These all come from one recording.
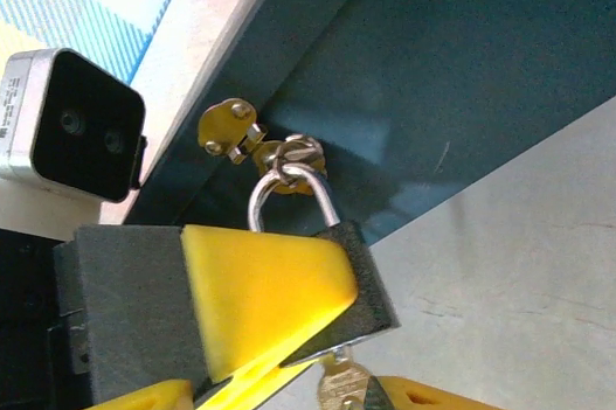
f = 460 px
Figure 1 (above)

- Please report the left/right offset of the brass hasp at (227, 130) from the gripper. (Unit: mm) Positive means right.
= -14
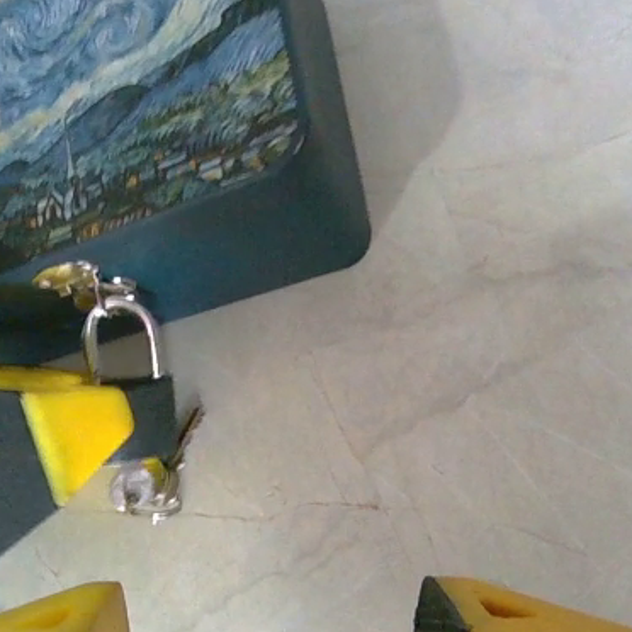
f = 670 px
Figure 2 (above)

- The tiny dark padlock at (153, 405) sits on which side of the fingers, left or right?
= left
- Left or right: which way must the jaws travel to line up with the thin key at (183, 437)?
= left
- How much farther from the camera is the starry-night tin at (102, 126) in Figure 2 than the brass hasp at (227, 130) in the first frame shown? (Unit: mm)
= 73
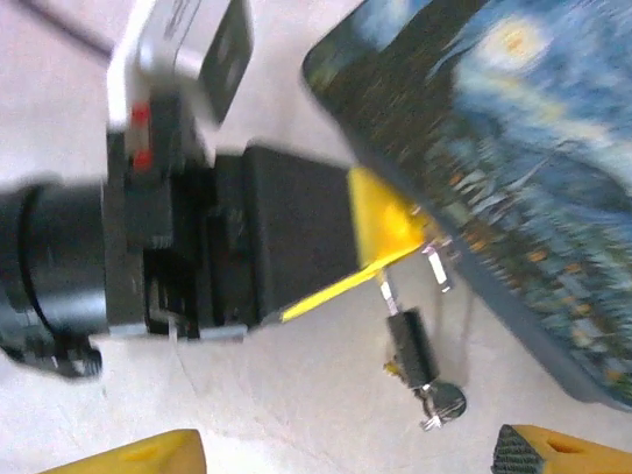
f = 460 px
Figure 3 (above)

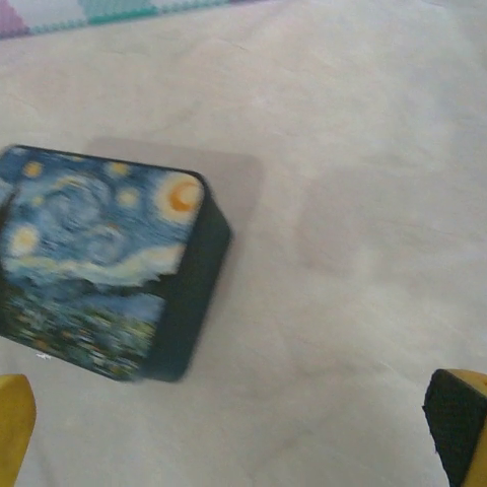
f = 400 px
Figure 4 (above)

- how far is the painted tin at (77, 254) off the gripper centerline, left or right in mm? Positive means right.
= -93
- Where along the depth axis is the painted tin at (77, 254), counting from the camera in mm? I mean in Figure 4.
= 245
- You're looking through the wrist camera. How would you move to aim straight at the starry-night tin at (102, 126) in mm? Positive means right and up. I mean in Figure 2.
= (-50, 49)
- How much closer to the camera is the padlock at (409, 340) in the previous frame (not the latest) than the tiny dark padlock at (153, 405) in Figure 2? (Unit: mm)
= 42
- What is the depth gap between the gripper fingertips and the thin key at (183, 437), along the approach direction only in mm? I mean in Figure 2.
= 143
